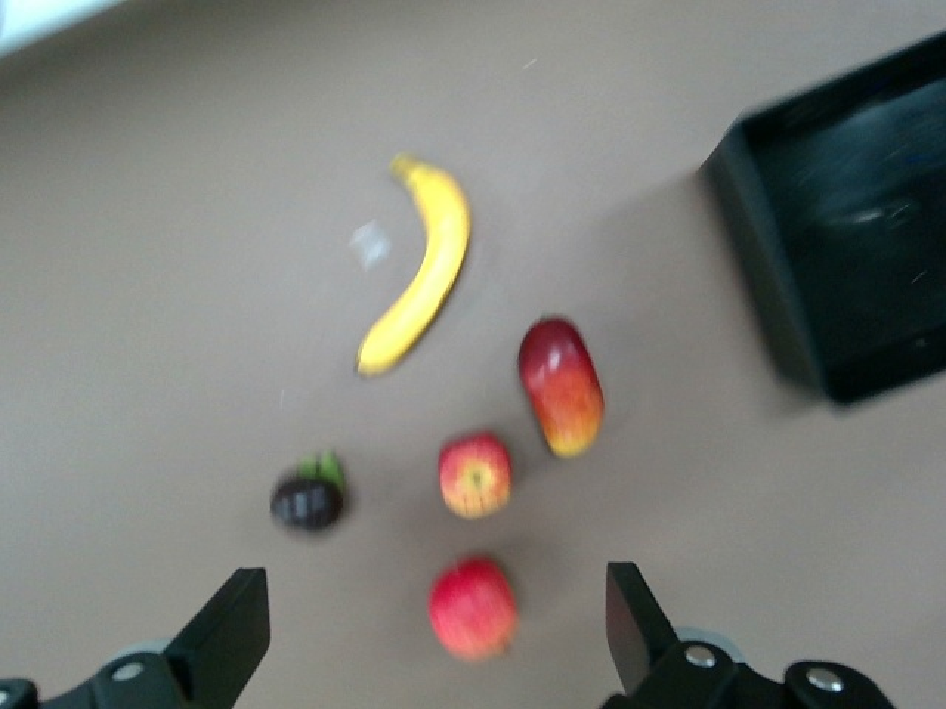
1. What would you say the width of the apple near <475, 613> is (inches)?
about 2.9 inches
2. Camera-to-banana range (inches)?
about 19.4 inches
